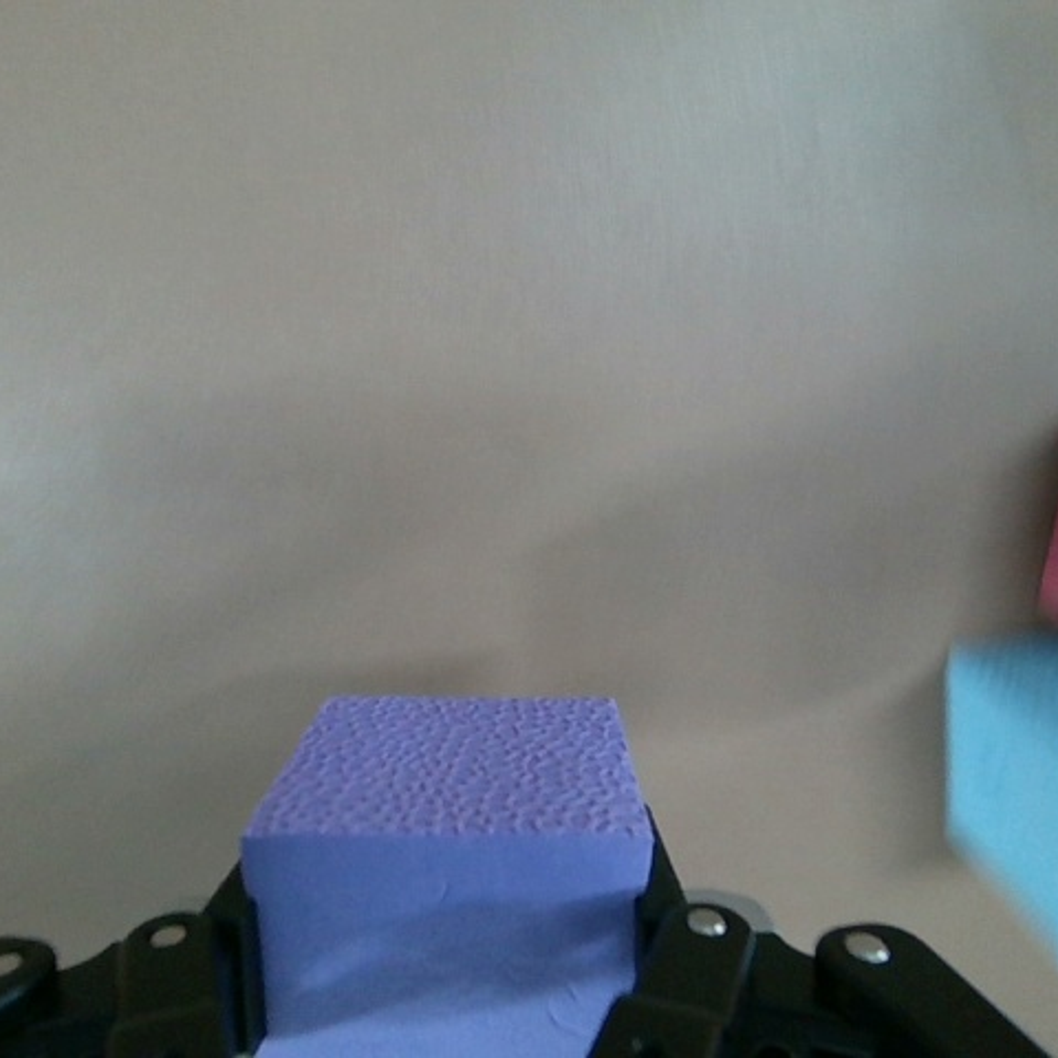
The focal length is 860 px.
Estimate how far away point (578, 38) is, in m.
0.213
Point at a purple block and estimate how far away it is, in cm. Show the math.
Location: (446, 849)
Edges: (247, 877), (644, 877)
Apparent size = 644 - 247 = 397 px
True size: about 5.8 cm
Depth = focal length * true size / apparent size = 860 * 5.8 / 397 = 12.6 cm
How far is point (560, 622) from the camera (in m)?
0.250
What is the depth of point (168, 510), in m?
0.239
